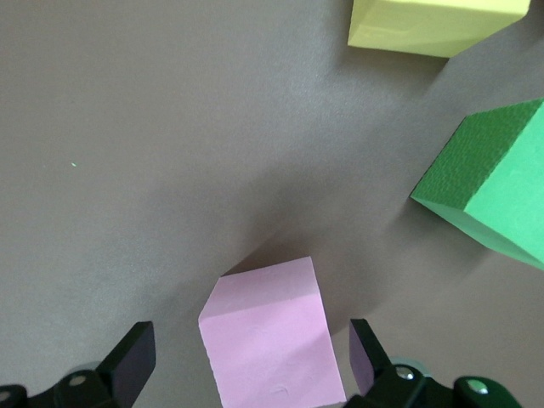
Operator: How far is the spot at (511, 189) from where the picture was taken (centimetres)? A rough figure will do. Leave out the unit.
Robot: 14
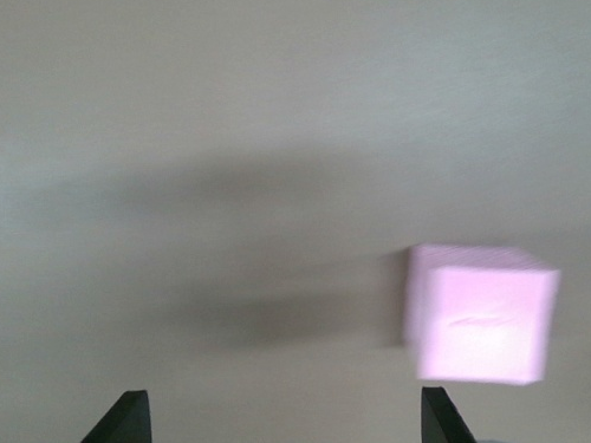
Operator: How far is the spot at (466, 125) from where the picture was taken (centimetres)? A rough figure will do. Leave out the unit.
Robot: 28
